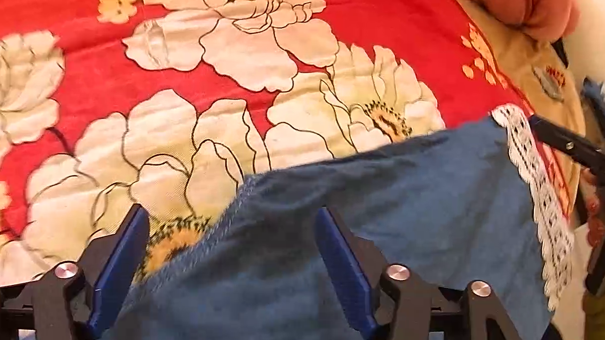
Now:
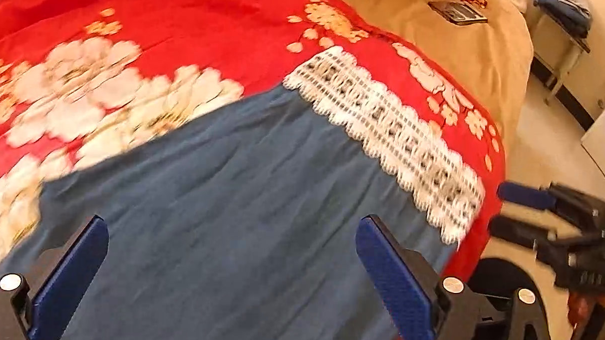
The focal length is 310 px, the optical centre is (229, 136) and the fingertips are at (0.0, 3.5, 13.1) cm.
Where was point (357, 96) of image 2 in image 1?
[533, 158]
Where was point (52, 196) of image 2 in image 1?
[256, 188]
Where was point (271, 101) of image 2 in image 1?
[493, 136]
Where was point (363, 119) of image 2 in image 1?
[536, 183]
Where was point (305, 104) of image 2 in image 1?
[506, 149]
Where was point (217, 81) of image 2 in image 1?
[415, 81]
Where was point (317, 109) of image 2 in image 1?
[512, 158]
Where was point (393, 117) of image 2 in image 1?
[548, 188]
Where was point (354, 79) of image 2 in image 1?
[532, 140]
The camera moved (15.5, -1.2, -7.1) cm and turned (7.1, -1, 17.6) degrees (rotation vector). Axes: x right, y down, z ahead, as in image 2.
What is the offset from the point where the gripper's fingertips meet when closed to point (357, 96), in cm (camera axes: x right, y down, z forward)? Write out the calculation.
In image 1: (533, 158)
Lens distortion: too large to triangulate
Estimated depth ≈ 24.5 cm
Right of the camera ≈ 10.9 cm
Down from the camera ≈ -3.4 cm
Offset = (right, down, depth) - fingertips = (10.9, -3.4, 24.5) - (0.0, 3.5, 13.1) = (10.9, -6.9, 11.4) cm
Is that point where the fingertips would close? no
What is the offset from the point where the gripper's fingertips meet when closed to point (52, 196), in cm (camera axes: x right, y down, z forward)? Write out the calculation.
In image 1: (256, 188)
Lens distortion: too large to triangulate
Estimated depth ≈ 19.6 cm
Right of the camera ≈ -12.8 cm
Down from the camera ≈ 4.4 cm
Offset = (right, down, depth) - fingertips = (-12.8, 4.4, 19.6) - (0.0, 3.5, 13.1) = (-12.8, 0.9, 6.5) cm
Is that point where the fingertips would close? no
